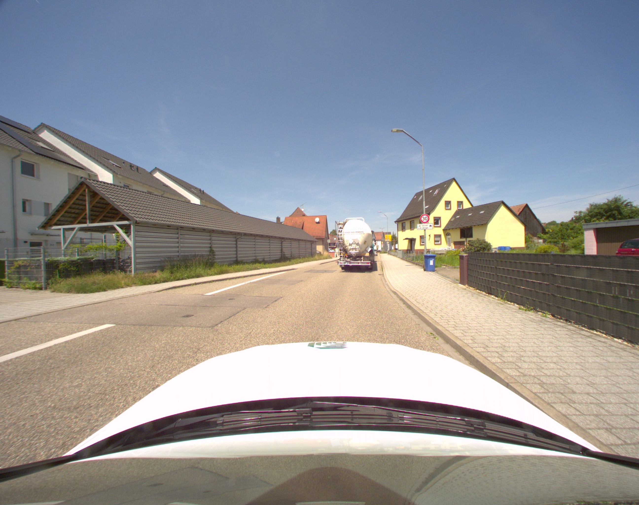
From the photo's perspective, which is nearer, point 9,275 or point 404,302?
point 404,302

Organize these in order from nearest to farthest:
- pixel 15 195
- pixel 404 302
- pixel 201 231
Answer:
1. pixel 404 302
2. pixel 201 231
3. pixel 15 195

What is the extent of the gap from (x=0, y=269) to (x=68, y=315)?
25.3 ft

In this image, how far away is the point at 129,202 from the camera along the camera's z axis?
38.9 feet

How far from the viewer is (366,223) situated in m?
16.4

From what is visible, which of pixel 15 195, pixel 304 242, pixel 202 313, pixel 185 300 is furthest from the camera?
pixel 304 242

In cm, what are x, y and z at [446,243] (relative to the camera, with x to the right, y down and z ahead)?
(1984, -114, 3872)

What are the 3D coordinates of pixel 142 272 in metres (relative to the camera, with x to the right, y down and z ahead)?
(-8.07, 0.95, 10.63)

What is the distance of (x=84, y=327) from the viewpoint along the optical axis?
498 centimetres

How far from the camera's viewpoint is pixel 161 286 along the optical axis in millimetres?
9998

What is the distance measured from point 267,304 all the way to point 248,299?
46.0 inches

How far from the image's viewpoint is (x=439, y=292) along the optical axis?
26.3ft

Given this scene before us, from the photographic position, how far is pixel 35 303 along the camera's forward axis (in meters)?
6.72

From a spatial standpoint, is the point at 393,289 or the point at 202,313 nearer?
the point at 202,313

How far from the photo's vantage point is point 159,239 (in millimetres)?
12022

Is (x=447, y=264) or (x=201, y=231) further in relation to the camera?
(x=447, y=264)

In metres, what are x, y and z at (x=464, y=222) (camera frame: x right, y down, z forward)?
(20.64, -4.20, 35.24)

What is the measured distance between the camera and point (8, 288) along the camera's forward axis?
891 cm

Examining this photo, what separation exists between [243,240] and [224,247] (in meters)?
2.47

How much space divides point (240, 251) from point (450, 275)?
47.9 ft

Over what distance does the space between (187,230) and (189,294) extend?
6.41 meters

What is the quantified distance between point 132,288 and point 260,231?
13.0 metres

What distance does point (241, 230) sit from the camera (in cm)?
1859
